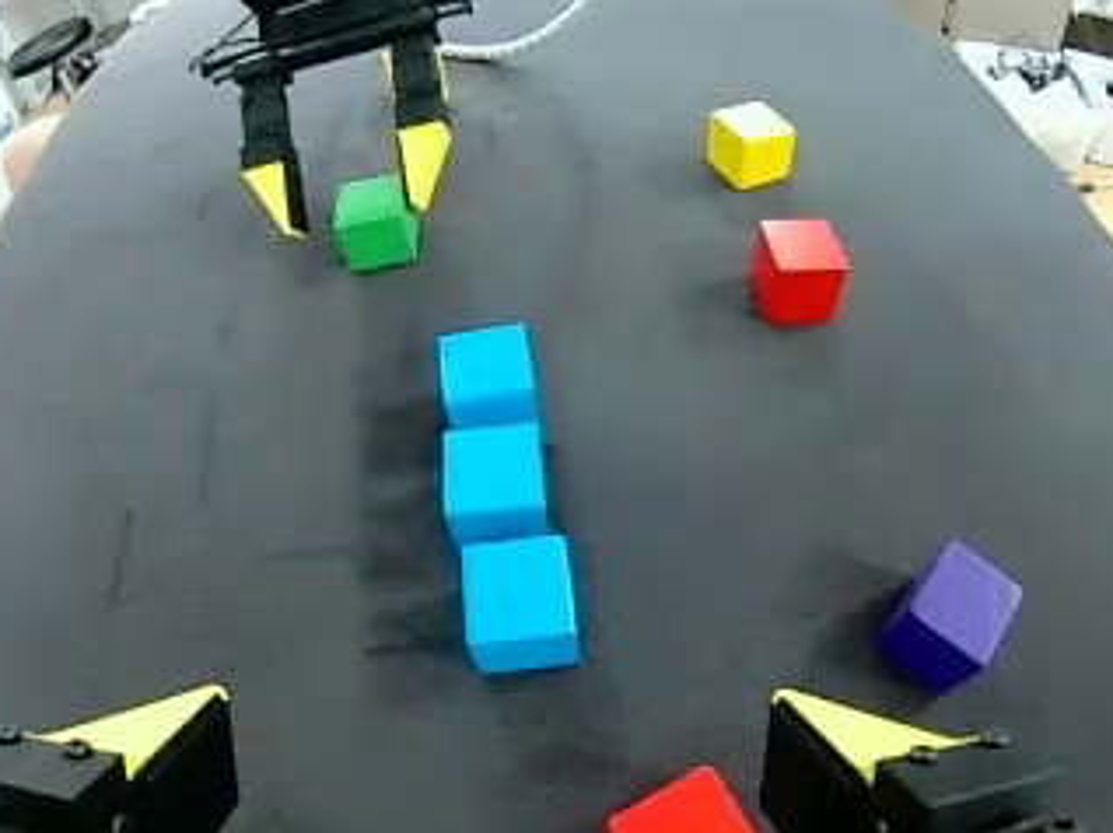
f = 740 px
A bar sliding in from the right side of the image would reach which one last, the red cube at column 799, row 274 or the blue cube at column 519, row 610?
The blue cube.
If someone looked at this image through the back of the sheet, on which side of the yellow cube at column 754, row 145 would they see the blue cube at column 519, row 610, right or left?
Right.
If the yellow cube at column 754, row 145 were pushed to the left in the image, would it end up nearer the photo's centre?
Yes.
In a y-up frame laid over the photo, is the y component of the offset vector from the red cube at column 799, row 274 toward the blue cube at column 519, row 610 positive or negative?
Negative.
